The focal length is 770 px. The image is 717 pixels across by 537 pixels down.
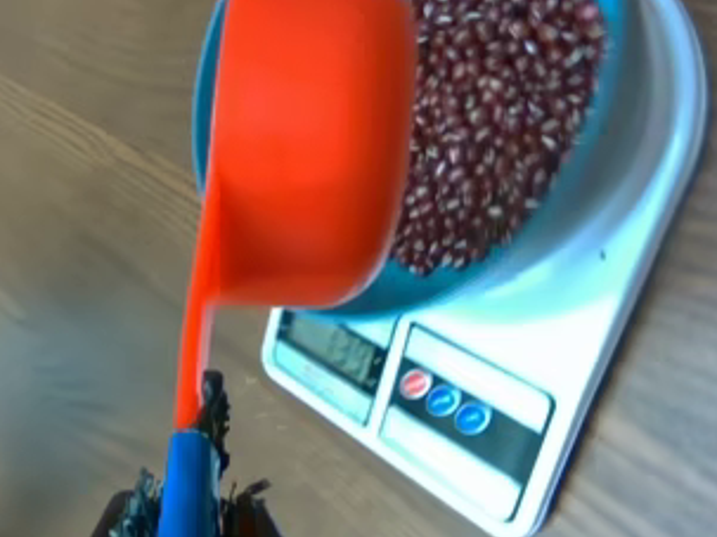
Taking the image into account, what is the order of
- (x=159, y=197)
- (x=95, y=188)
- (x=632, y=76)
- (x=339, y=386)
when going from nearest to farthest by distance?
(x=632, y=76) → (x=339, y=386) → (x=159, y=197) → (x=95, y=188)

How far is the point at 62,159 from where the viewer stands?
1.851 feet

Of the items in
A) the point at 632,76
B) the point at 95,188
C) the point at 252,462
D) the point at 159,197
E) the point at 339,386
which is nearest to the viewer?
the point at 632,76

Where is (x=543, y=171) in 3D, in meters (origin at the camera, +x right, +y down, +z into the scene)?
(0.059, -0.032, 0.269)

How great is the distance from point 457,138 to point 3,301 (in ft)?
1.522

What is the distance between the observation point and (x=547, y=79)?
271 millimetres

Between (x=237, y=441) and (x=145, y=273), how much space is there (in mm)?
134

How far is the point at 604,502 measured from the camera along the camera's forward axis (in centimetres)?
29.9

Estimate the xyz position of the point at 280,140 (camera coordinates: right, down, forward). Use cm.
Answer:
(-1.2, -1.9, 11.6)

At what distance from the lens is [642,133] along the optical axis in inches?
10.33

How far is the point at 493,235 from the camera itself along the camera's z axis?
277mm

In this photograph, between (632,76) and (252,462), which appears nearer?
(632,76)

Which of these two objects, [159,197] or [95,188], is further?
[95,188]

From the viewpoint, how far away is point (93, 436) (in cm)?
50.2

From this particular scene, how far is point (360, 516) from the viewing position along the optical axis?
0.363 metres

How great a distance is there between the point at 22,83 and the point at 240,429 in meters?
0.394

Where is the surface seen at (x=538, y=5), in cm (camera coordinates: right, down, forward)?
(6.0, -9.0, 27.6)

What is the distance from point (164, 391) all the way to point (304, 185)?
371mm

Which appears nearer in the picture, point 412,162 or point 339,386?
point 412,162

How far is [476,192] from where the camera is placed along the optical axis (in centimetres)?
28.3

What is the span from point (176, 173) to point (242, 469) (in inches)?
7.37

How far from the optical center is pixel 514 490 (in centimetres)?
30.1
